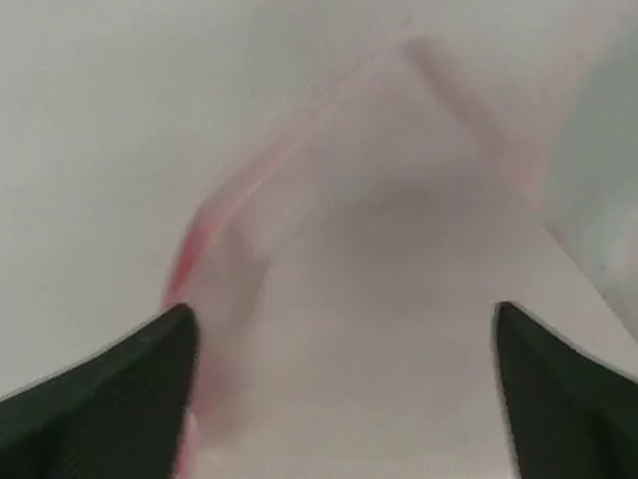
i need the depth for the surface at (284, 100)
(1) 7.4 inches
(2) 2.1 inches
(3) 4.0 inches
1
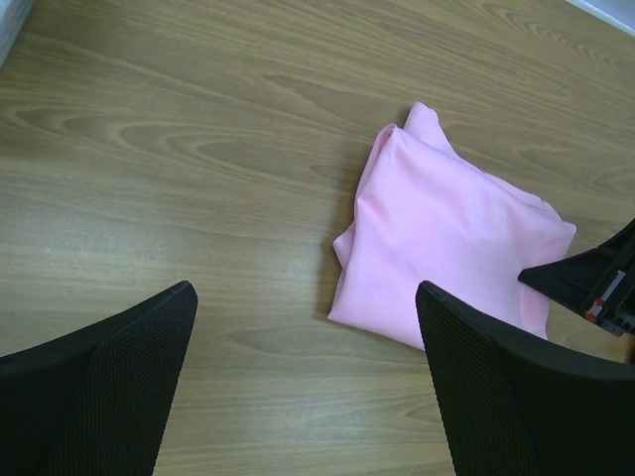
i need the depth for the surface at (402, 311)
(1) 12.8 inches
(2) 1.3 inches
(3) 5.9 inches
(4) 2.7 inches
1
